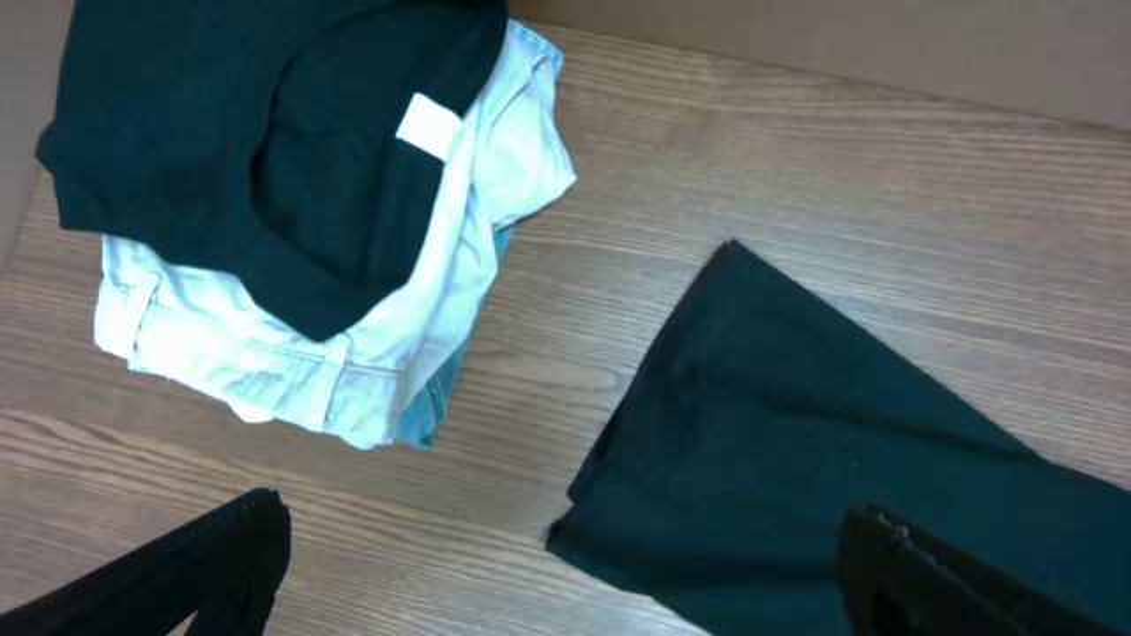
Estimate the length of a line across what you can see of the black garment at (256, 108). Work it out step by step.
Real size ≈ 20.4 cm
Edges: (69, 33), (438, 181)
Size in the image = √((438 − 69)² + (181 − 33)²) = 398 px
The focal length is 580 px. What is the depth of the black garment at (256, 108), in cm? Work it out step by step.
Depth = focal length × real size / size in the image = 580 × 20.4 / 398 = 29.7 cm
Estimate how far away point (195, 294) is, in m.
0.346
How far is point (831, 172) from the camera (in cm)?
42.2
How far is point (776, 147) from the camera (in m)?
0.426
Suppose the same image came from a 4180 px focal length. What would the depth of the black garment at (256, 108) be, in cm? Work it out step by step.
Depth = focal length × real size / size in the image = 4180 × 20.4 / 398 = 214.3 cm
